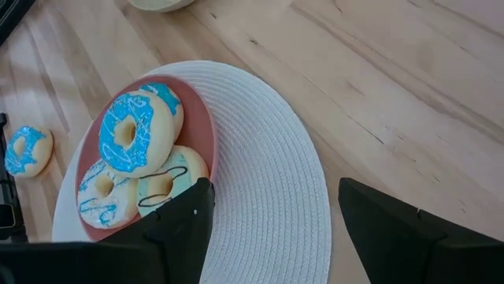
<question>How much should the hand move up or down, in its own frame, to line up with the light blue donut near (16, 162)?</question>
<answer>down by 10.1 centimetres</answer>
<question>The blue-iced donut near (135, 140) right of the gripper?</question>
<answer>nope</answer>
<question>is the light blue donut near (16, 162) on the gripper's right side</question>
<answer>nope</answer>
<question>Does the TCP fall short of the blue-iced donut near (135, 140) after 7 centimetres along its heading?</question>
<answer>yep</answer>
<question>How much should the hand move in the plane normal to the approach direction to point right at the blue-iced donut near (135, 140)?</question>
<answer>left by 11.5 centimetres / down by 2.2 centimetres</answer>
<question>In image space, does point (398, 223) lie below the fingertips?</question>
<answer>yep</answer>
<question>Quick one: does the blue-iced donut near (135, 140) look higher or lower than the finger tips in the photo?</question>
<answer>higher</answer>
